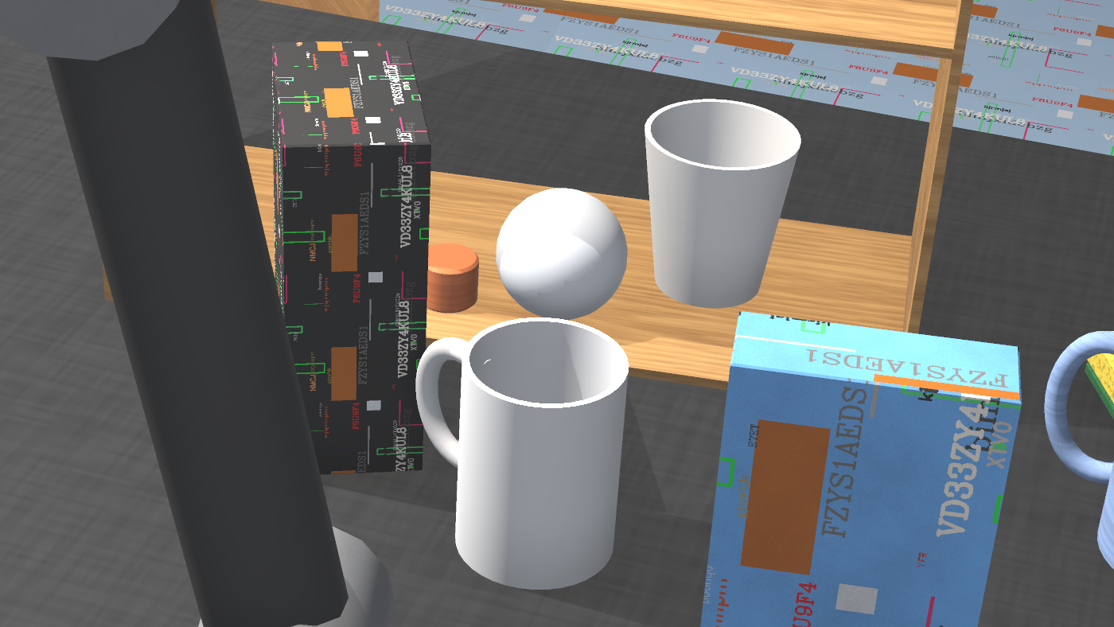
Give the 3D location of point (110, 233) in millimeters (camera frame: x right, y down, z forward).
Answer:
(-130, -23, 642)

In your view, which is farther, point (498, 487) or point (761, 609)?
point (498, 487)

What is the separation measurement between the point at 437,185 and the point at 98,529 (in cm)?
35.0

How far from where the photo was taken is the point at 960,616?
81.8 centimetres

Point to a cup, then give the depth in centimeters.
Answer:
(716,204), 110.4 centimeters

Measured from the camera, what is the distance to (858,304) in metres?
1.158

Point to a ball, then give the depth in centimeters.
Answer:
(561, 254), 108.5 centimeters

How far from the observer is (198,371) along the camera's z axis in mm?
661

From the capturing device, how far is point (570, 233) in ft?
3.565

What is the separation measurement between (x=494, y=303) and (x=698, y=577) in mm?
233

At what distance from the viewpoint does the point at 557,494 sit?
922 mm

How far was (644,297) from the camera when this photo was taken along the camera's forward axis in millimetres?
1151

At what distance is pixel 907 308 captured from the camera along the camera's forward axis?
1112 mm

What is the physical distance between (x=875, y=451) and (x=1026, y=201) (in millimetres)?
528

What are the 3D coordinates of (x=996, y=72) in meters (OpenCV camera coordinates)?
(0.706, -0.388, 3.545)

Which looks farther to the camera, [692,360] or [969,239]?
[969,239]

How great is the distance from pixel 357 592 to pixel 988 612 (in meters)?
0.330

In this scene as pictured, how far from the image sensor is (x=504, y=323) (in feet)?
3.126

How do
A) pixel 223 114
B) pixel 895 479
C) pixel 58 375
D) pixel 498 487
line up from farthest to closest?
pixel 58 375
pixel 498 487
pixel 895 479
pixel 223 114
